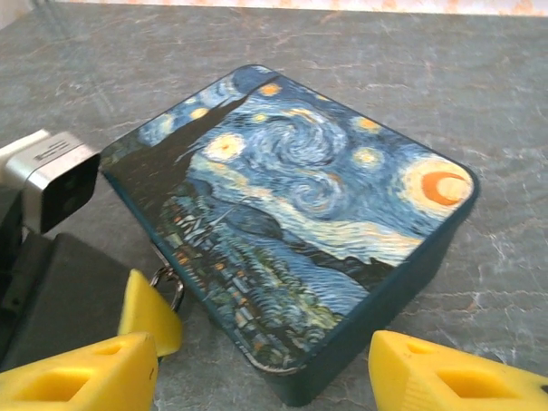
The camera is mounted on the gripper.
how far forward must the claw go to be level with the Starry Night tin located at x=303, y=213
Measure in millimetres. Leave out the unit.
75

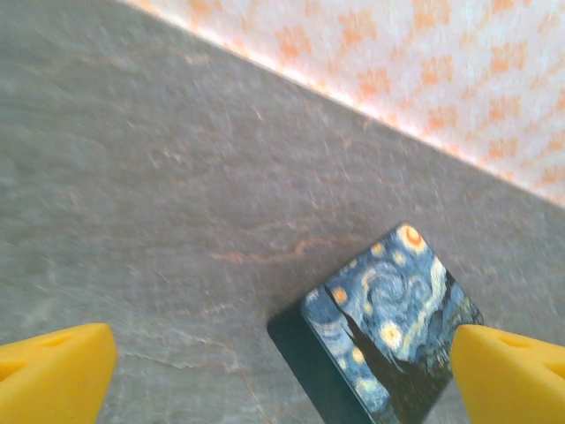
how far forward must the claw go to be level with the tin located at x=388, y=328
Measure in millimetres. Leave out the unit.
150

